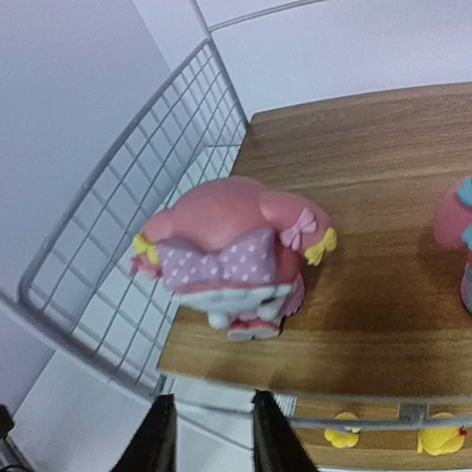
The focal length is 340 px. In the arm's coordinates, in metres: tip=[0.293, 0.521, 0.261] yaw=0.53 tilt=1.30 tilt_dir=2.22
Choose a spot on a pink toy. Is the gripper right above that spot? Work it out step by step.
Pink toy: at (225, 248)
Spot straight below the gripper: (228, 418)
Offset right in the picture ≈ 0.021 m
Offset up in the picture ≈ 0.025 m
Picture right, in the arm's axes = (cos(yaw), sin(yaw)) = (cos(0.53), sin(0.53)) = (0.863, 0.506)
Picture up, in the arm's axes = (-sin(yaw), cos(yaw)) = (-0.506, 0.863)
Move = offset right · picture right + offset up · picture up = 0.021 · (0.863, 0.506) + 0.025 · (-0.506, 0.863) = (0.005, 0.032) m
Goal = tip + move = (0.293, 0.521) + (0.005, 0.032) = (0.298, 0.553) m
Distance to move = √(0.005² + 0.032²) = 0.032 m
Lined up (within 0.02 m)? 0.032 ≥ 0.02, so no
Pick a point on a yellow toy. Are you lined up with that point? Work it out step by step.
Yellow toy: at (345, 438)
Spot straight below the gripper: (228, 418)
Offset right in the picture ≈ 0.028 m
Offset up in the picture ≈ 0.018 m (as if seen from straight overhead; perspective puts the point's pixel below the landing spot)
Picture right, in the arm's axes = (cos(yaw), sin(yaw)) = (cos(0.53), sin(0.53)) = (0.863, 0.506)
Picture up, in the arm's axes = (-sin(yaw), cos(yaw)) = (-0.506, 0.863)
Move = offset right · picture right + offset up · picture up = 0.028 · (0.863, 0.506) + 0.018 · (-0.506, 0.863) = (0.015, 0.030) m
Goal = tip + move = (0.293, 0.521) + (0.015, 0.030) = (0.308, 0.551) m
Distance to move = √(0.015² + 0.030²) = 0.034 m
Lined up (within 0.02 m)? 0.034 ≥ 0.02, so no
